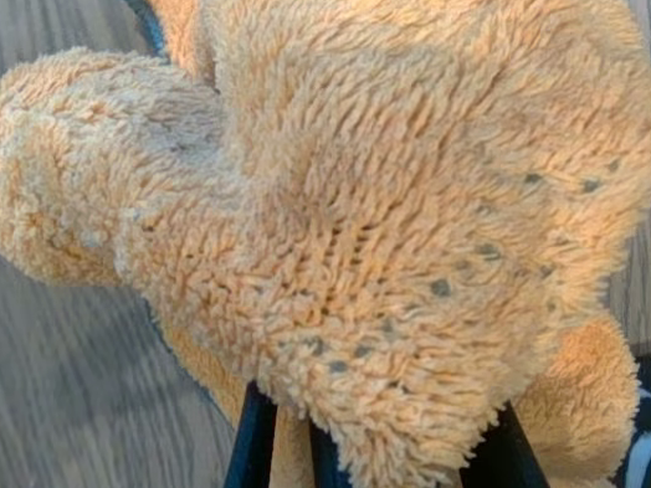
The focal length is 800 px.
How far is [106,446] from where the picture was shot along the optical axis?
320mm

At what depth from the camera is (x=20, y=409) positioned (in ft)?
1.021

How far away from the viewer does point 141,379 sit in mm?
315

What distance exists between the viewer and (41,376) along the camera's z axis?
1.015 feet

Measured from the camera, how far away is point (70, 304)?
30.3 centimetres
